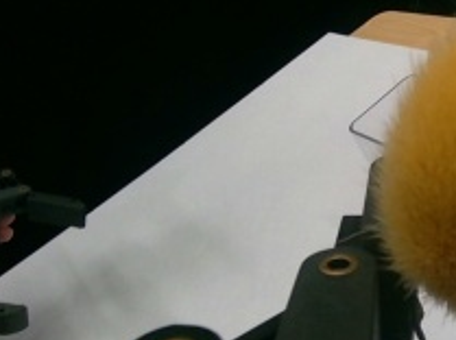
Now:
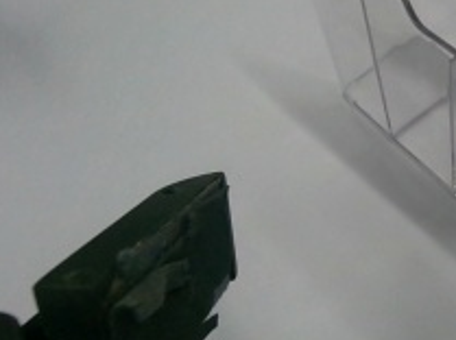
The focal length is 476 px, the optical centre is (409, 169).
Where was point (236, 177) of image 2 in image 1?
hidden
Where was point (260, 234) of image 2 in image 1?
hidden
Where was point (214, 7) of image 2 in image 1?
[310, 189]
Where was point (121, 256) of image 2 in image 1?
on the gripper
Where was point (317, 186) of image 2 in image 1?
hidden
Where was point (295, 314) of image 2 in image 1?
out of view
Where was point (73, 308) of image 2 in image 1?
on the gripper
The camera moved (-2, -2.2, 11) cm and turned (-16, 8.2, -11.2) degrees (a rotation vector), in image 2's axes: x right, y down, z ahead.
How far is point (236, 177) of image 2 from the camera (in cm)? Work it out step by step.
In image 1: hidden, so can't triangulate
Depth by eye ≈ 22.1 cm
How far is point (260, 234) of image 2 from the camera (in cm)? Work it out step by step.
In image 1: hidden, so can't triangulate
Depth by eye ≈ 20.3 cm
